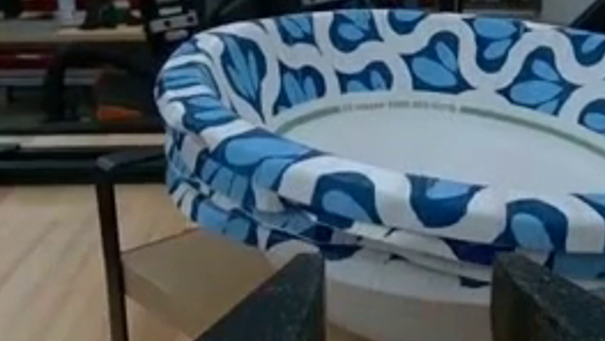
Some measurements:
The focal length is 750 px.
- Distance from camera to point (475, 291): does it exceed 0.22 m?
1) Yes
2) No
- 2)
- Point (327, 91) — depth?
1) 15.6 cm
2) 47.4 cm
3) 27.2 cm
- 3)
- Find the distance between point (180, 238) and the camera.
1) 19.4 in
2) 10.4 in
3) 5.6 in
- 2)
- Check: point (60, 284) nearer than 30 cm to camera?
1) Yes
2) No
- 2)
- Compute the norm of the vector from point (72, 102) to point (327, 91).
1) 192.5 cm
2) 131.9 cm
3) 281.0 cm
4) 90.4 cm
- 3)
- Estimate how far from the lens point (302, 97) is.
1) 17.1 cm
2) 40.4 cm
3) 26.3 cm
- 3)
